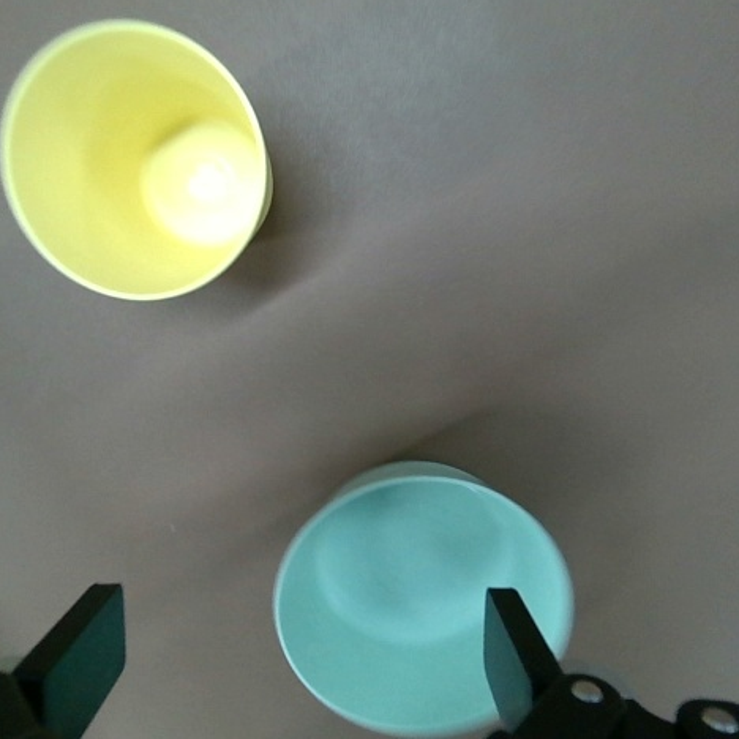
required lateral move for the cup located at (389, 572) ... Right.
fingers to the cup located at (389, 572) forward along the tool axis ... 12 cm.
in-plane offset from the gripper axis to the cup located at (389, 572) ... 3 cm to the right, 5 cm down.
